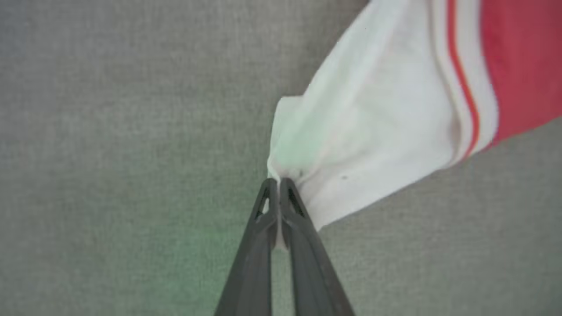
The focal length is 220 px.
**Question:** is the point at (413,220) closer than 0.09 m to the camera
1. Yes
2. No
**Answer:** 2

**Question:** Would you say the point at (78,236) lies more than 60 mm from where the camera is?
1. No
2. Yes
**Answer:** 2

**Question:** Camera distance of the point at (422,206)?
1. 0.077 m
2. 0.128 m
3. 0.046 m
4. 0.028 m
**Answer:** 2

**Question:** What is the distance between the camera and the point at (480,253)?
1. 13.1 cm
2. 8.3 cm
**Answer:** 1

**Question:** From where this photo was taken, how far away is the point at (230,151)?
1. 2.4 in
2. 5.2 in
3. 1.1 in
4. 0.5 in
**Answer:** 2

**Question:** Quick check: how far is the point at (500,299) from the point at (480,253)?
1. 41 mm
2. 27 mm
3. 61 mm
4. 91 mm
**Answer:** 1

